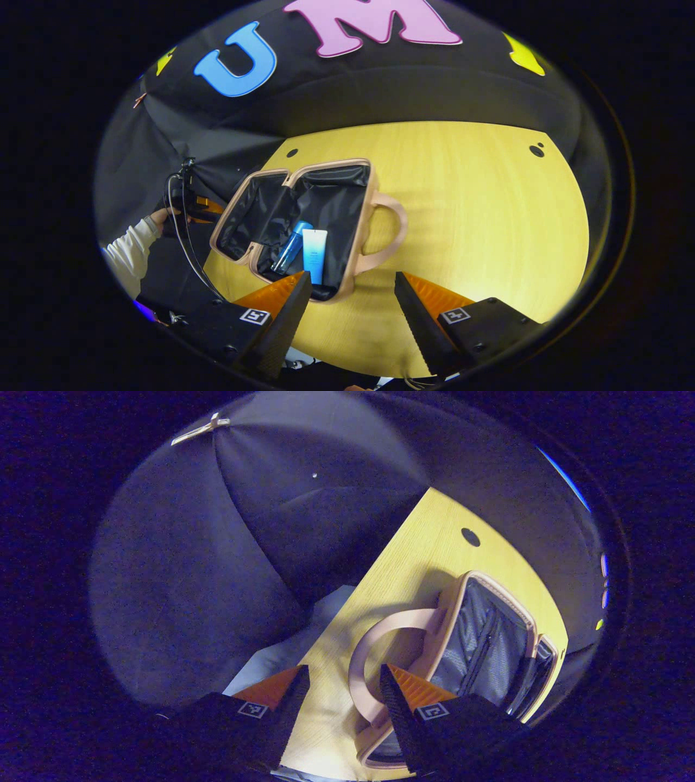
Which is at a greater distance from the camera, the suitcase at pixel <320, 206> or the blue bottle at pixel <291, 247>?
The suitcase is further.
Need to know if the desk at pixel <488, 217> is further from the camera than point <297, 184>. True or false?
false
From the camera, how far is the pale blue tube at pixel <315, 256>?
Somewhere near 337 millimetres.
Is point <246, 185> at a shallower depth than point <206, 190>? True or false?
true
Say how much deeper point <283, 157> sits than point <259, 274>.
Around 393 millimetres, I think.
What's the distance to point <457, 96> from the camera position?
Depth: 327 millimetres.
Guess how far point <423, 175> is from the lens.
Close to 377 millimetres.
